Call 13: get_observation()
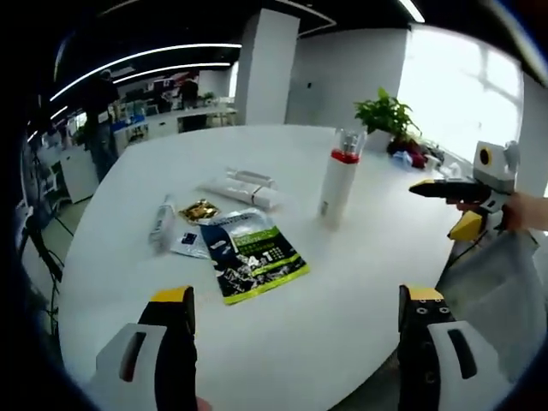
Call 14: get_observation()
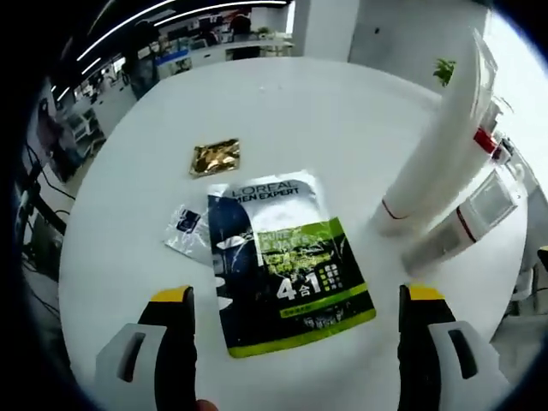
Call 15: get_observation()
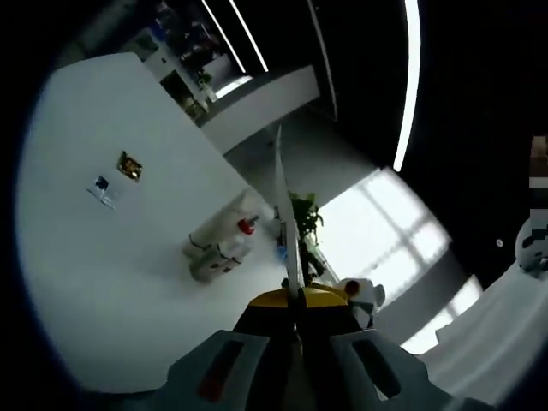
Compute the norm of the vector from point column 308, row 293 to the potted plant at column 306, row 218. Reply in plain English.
About 109.8 cm apart.

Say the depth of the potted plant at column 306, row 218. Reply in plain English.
119.1 cm from the camera.

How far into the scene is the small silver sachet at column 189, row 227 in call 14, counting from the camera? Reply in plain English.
The camera is 15.4 cm from the small silver sachet at column 189, row 227 in call 14.

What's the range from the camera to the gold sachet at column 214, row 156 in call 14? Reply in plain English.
Maybe 20.7 cm.

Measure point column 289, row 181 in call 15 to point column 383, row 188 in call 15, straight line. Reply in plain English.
Looks like 153.0 cm.

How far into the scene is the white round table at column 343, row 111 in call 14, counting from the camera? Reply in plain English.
Depth: 30.1 cm.

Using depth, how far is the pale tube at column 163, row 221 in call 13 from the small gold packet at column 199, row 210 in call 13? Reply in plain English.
Roughly 8.3 cm in a straight line.

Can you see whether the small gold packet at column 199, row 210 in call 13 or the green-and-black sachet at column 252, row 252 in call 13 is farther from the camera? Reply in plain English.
The small gold packet is further away.

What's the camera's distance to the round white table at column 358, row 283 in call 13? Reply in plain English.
It's roughly 22.4 cm from the lens.

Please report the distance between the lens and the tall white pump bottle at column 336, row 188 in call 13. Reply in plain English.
27.7 cm from the camera.

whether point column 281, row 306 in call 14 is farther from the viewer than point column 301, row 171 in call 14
No.

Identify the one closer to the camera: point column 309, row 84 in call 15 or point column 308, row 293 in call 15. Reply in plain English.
Point column 308, row 293 in call 15, by the look of it.

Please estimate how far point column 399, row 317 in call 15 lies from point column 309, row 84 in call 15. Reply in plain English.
Approximately 381.7 cm.

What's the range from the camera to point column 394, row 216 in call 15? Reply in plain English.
Maybe 239.8 cm.

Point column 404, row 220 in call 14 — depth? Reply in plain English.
Depth: 13.8 cm.

